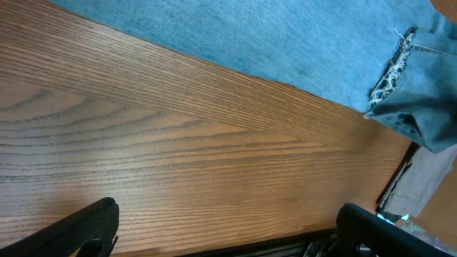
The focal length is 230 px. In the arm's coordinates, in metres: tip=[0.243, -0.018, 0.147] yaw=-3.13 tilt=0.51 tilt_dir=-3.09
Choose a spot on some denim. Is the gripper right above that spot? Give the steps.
Denim: at (318, 45)
Where the gripper would land: (145, 100)
Error right in the picture ~ 0.220 m
Error up in the picture ~ 0.043 m
Picture right, in the arm's axes = (cos(yaw), sin(yaw)) = (cos(-3.13), sin(-3.13)) = (-1.000, -0.012)
Picture up, in the arm's axes = (-sin(yaw), cos(yaw)) = (0.012, -1.000)
Move = error right * picture right + error up * picture up = 0.220 * (-1.000, -0.012) + 0.043 * (0.012, -1.000) = (-0.219, -0.046) m
Target = tip + move = (0.243, -0.018) + (-0.219, -0.046) = (0.024, -0.064) m
Length of the move = sqrt((-0.219)**2 + (-0.046)**2) = 0.224 m
Lined up (within 0.02 m)? 0.224 >= 0.02, so no
